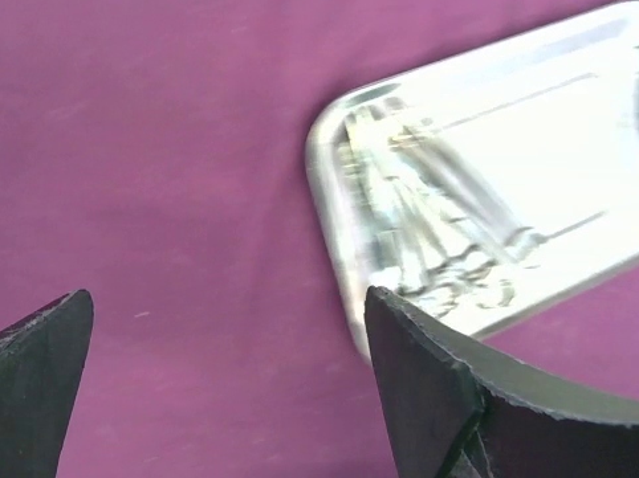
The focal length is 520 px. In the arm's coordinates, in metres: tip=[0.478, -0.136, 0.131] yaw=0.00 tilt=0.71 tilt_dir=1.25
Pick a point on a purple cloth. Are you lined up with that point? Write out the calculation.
Purple cloth: pixel (80, 78)
Going straight down, the gripper lands at: (178, 221)
Gap right in the picture ≈ -0.043 m
Gap up in the picture ≈ 0.067 m
Picture right, in the arm's axes = (cos(yaw), sin(yaw)) = (cos(0.00), sin(0.00)) = (1.000, 0.000)
Picture up, in the arm's axes = (-sin(yaw), cos(yaw)) = (0.000, 1.000)
Move = gap right × picture right + gap up × picture up = -0.043 × (1.000, 0.000) + 0.067 × (0.000, 1.000) = (-0.043, 0.067) m
Goal = tip + move = (0.478, -0.136) + (-0.043, 0.067) = (0.435, -0.069) m
Length of the move = √((-0.043)² + 0.067²) = 0.080 m
Lined up (within 0.02 m)? 0.080 ≥ 0.02, so no
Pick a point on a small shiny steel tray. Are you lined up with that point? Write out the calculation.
Small shiny steel tray: pixel (492, 179)
Going straight down, the gripper lands at: (178, 221)
Gap right in the picture ≈ 0.183 m
Gap up in the picture ≈ 0.016 m
Picture right, in the arm's axes = (cos(yaw), sin(yaw)) = (cos(0.00), sin(0.00)) = (1.000, 0.000)
Picture up, in the arm's axes = (-sin(yaw), cos(yaw)) = (0.000, 1.000)
Move = gap right × picture right + gap up × picture up = 0.183 × (1.000, 0.000) + 0.016 × (0.000, 1.000) = (0.183, 0.016) m
Goal = tip + move = (0.478, -0.136) + (0.183, 0.016) = (0.661, -0.120) m
Length of the move = √(0.183² + 0.016²) = 0.184 m
Lined up (within 0.02 m)? 0.184 ≥ 0.02, so no
